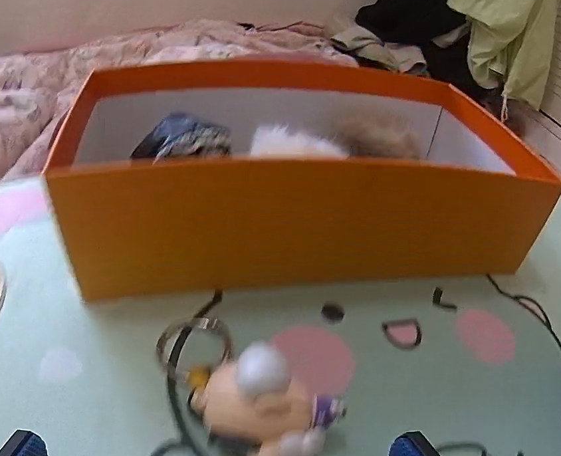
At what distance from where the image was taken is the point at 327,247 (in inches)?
6.65

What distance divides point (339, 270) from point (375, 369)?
1.86 inches

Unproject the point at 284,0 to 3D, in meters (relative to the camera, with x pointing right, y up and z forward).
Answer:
(0.042, 0.772, 1.225)

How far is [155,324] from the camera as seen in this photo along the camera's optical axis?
0.517ft

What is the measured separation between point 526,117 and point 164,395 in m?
1.225

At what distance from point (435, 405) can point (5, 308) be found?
0.630 feet

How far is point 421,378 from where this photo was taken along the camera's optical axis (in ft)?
0.497

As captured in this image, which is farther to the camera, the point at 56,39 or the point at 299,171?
the point at 56,39

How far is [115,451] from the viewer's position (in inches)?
4.40

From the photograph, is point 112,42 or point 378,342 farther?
point 112,42

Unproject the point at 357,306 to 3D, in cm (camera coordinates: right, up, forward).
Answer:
(3.5, -3.4, 17.9)

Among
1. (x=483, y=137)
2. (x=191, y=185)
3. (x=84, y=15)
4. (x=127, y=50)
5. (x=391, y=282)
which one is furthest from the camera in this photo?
(x=84, y=15)

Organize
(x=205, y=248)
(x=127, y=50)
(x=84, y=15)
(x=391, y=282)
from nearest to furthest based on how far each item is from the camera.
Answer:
(x=205, y=248) < (x=391, y=282) < (x=127, y=50) < (x=84, y=15)

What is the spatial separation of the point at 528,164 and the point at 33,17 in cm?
140.5

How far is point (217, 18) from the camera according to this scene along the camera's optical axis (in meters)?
1.222

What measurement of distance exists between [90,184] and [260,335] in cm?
8.7

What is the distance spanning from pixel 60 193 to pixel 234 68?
0.146 meters

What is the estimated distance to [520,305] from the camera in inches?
7.74

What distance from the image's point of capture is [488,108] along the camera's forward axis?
1.050m

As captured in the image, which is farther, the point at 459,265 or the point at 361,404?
the point at 459,265

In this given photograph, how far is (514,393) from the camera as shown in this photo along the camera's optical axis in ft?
0.492

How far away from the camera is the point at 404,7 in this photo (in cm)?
111.4

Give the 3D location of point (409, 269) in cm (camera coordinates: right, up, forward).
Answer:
(6.2, -1.8, 19.1)
